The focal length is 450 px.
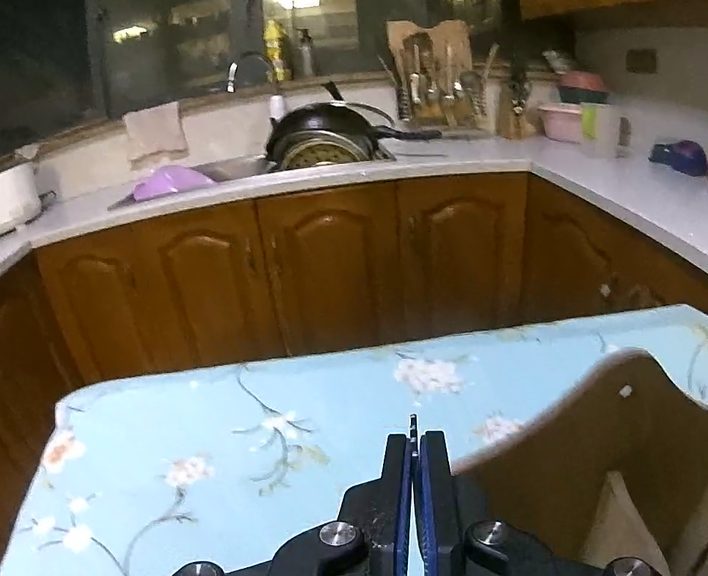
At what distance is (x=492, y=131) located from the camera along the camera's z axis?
1.48 m

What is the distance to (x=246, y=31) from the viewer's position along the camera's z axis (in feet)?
5.04

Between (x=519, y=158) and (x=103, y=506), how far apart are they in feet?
3.84

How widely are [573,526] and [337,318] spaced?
112.4cm

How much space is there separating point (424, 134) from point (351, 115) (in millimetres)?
213

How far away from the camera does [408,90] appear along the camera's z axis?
1.35 m

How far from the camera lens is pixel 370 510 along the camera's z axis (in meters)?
0.09

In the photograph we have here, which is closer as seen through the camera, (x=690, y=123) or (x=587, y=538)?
(x=587, y=538)

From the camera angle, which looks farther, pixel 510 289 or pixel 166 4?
pixel 166 4

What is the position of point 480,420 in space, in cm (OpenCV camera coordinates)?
(10.6, 11.1, 35.8)

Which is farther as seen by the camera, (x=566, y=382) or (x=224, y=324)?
(x=224, y=324)

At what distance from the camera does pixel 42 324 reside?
1113 millimetres

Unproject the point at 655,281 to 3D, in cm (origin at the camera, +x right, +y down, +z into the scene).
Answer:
(51.0, -2.3, 65.0)

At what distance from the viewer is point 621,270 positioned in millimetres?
754

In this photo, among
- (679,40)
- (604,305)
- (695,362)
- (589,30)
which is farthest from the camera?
(589,30)

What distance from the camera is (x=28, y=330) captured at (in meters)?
1.04

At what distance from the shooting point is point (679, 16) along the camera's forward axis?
0.83 meters

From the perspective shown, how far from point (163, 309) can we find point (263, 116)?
76.2 centimetres

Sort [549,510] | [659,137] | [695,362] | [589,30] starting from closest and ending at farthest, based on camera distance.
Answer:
[549,510] < [695,362] < [659,137] < [589,30]

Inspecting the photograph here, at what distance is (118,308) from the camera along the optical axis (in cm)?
119.8

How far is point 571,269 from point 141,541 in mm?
983

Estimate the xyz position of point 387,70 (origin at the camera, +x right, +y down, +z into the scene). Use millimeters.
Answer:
(94, -725, 1389)

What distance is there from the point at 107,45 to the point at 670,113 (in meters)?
2.11
